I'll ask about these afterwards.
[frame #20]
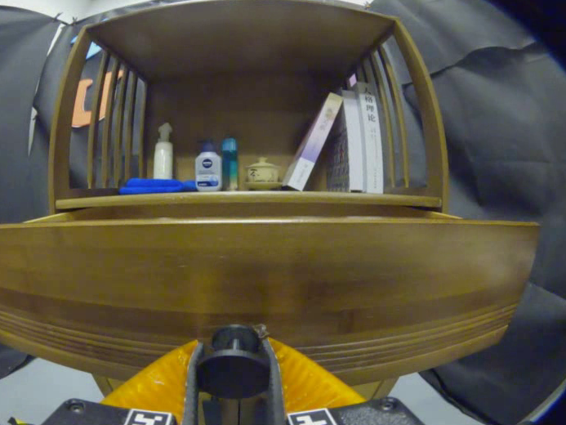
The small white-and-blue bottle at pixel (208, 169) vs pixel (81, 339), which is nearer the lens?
pixel (81, 339)
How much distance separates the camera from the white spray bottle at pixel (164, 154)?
approximately 556 millimetres
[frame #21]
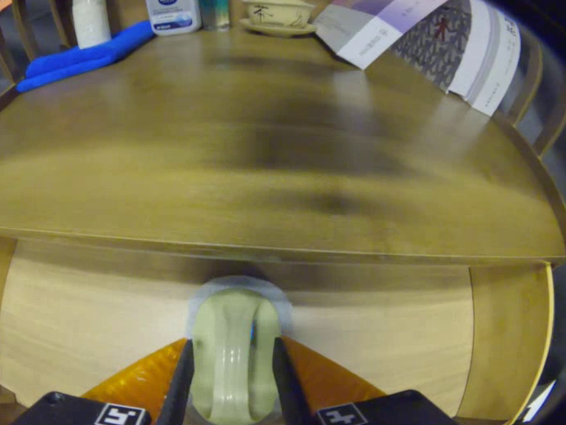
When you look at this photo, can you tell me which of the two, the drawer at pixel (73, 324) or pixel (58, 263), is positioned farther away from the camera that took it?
pixel (58, 263)
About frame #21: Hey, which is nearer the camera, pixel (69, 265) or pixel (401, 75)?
pixel (69, 265)
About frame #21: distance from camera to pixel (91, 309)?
approximately 154 millimetres
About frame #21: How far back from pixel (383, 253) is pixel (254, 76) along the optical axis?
approximately 66 millimetres
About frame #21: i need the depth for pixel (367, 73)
approximately 189 millimetres
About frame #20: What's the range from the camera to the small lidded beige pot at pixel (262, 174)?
approximately 555 millimetres
